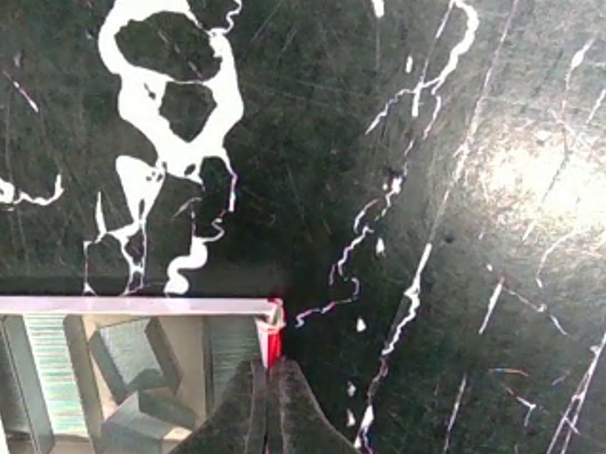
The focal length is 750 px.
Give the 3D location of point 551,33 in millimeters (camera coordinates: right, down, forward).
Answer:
(39, -30, 121)

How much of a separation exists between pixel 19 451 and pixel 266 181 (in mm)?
82

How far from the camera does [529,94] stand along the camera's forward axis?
0.125 meters

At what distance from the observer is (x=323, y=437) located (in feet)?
0.331

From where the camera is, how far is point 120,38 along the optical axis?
0.414 feet

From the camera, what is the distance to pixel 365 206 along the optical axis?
135 millimetres

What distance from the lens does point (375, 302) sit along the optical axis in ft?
0.466

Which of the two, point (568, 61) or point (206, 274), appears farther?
point (206, 274)

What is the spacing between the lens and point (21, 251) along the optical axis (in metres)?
0.144

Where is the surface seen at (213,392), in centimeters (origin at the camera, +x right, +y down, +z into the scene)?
(-1.8, 3.4, 15.1)

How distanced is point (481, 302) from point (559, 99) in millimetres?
39

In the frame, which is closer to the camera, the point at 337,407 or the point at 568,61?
the point at 568,61

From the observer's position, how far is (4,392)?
15.0 centimetres

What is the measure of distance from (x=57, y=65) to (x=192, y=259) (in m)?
0.042

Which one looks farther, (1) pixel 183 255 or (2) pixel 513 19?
(1) pixel 183 255

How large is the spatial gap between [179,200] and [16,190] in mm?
31

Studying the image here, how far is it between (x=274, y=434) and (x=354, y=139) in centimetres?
5.3

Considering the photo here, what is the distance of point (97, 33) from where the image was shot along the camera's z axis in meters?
0.126

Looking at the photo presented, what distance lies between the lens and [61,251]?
0.469 feet

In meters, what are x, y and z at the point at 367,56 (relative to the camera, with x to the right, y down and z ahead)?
(0.010, -0.028, 0.124)

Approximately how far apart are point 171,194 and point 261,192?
16mm
